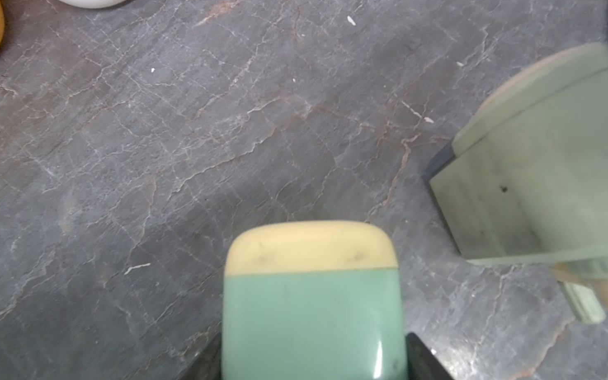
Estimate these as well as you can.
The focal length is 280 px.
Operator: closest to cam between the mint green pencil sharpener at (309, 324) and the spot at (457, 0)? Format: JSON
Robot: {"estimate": "mint green pencil sharpener at (309, 324)"}
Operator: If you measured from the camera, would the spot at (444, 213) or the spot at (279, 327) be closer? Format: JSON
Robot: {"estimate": "spot at (279, 327)"}
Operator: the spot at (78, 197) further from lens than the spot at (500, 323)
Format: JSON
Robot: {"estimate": true}
